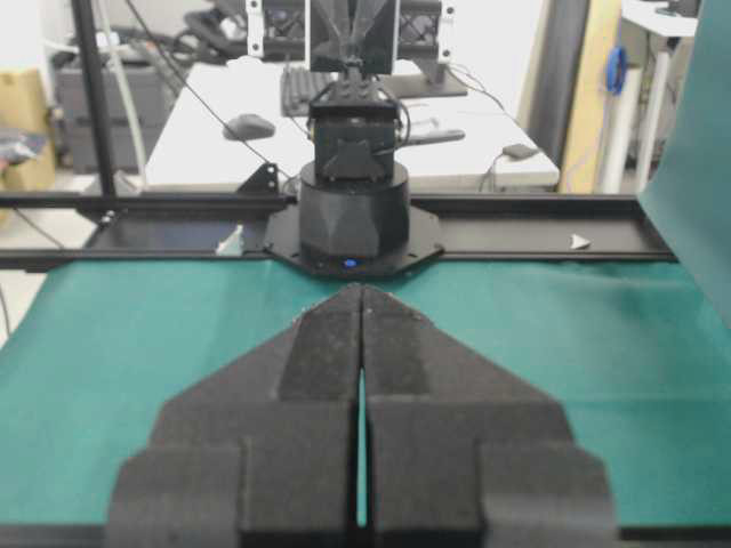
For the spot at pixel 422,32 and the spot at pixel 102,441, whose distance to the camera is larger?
the spot at pixel 422,32
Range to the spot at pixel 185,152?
approximately 118.3 cm
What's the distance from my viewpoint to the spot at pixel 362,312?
approximately 13.8 cm
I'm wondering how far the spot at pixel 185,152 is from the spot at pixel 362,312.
approximately 110.4 cm
